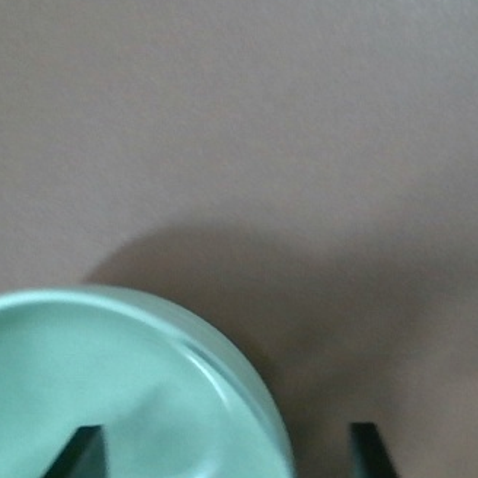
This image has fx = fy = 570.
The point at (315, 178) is 0cm above the table.
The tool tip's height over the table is 5cm.
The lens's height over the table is 19cm.
